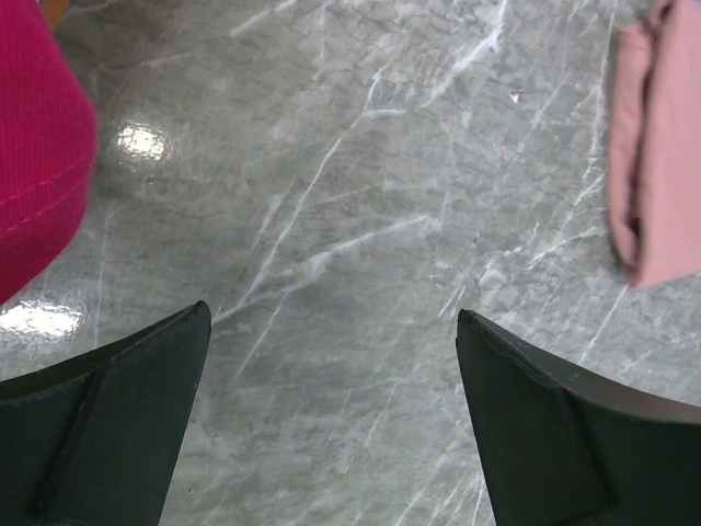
[request] How far away does pixel (300, 398) sit from the point where this was shot (cm)?
[reply] 26.4 centimeters
[request] How far from the camera would you say pixel (451, 126) is (cm)?
[reply] 28.3 centimeters
[request] the camera and pixel (245, 364) more than 60 centimeters apart? Yes or no?
[reply] No
[request] Pixel (383, 332) or pixel (90, 247): which one is nearer the camera?
[reply] Pixel (90, 247)
[request] what's the real distance pixel (176, 187) to pixel (501, 227)
Report lengths in cm.
[reply] 22.1 centimeters
